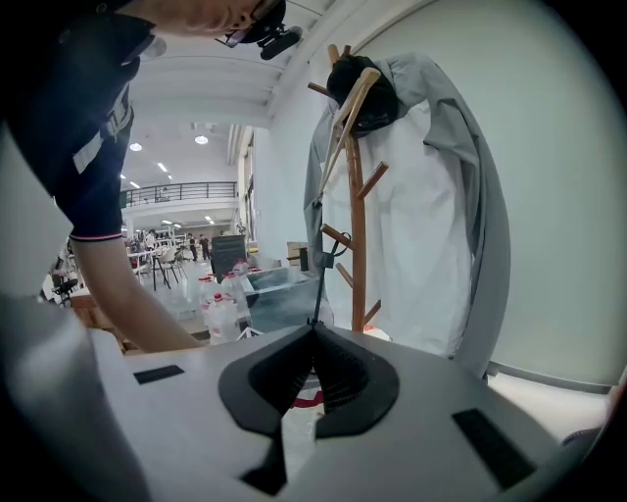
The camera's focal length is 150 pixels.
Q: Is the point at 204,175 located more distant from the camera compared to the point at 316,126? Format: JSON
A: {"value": true}
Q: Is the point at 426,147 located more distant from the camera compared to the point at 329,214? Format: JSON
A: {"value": false}
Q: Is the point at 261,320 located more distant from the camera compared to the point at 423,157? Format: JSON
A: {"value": true}
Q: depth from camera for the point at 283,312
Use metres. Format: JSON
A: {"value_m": 0.744}
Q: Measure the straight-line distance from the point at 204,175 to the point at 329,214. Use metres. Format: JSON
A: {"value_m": 6.954}
